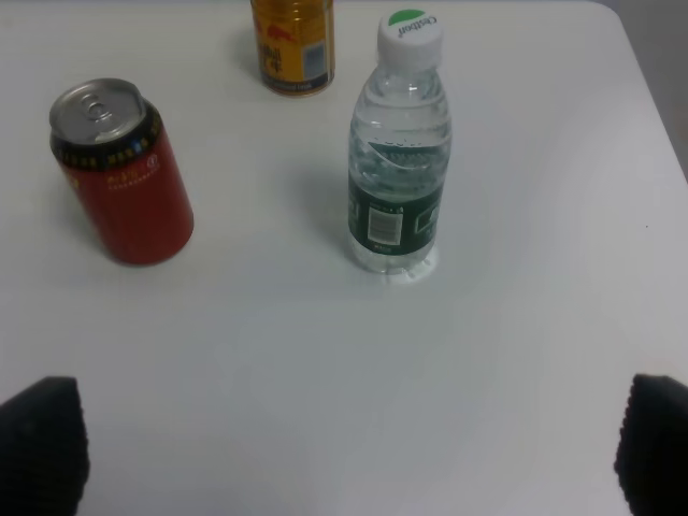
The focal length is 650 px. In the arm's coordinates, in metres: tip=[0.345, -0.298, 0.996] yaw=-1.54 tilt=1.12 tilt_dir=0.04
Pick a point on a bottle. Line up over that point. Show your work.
Bottle: at (398, 160)
Spot straight below the gripper: below the image
Error right in the image ≈ 0.032 m
Error up in the image ≈ 0.218 m
Image right, in the arm's axes = (cos(yaw), sin(yaw)) = (cos(-1.54), sin(-1.54)) = (0.031, -1.000)
Image up, in the arm's axes = (-sin(yaw), cos(yaw)) = (1.000, 0.031)
Move = error right * image right + error up * image up = 0.032 * (0.031, -1.000) + 0.218 * (1.000, 0.031) = (0.219, -0.025) m
New position = tip + move = (0.345, -0.298) + (0.219, -0.025) = (0.564, -0.323) m
Length of the move = sqrt(0.219^2 + (-0.025)^2) = 0.220 m
Lined up to begin with (within 0.02 m)? 0.220 >= 0.02, so no
